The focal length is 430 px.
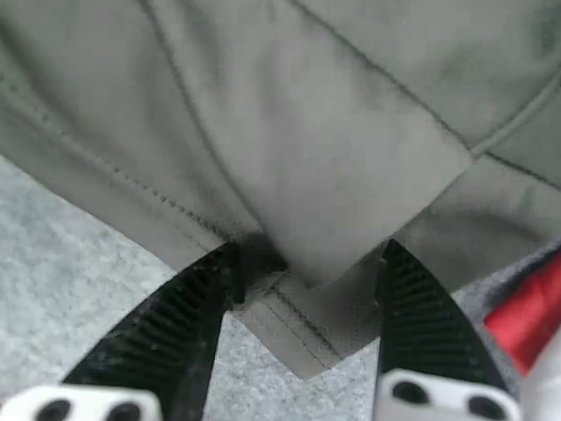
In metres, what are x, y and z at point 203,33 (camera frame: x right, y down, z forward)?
(-0.018, -0.042, 0.100)

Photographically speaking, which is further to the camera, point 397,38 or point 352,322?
point 352,322

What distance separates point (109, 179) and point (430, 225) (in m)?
0.092

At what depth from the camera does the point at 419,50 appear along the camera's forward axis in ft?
0.351

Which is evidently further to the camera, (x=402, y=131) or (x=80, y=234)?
(x=80, y=234)

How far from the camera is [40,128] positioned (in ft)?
0.374

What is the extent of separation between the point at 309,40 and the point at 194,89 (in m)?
0.030

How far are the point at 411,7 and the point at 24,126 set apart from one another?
0.104 m

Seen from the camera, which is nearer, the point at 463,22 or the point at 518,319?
the point at 463,22

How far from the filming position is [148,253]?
13.7 cm

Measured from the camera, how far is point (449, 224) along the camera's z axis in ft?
0.405

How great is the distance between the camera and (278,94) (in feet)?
0.341

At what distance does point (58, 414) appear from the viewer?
0.241 ft

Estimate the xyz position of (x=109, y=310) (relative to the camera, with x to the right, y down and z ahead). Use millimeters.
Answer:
(-60, 35, 150)

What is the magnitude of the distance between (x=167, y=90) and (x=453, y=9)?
0.239 feet

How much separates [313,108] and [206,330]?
0.196 feet

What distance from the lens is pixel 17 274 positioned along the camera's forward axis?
14.3 cm

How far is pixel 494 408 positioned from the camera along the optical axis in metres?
0.076

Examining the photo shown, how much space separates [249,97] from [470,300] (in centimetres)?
9.7

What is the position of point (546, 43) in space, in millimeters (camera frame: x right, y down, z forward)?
(65, -41, 106)

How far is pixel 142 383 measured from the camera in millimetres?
82
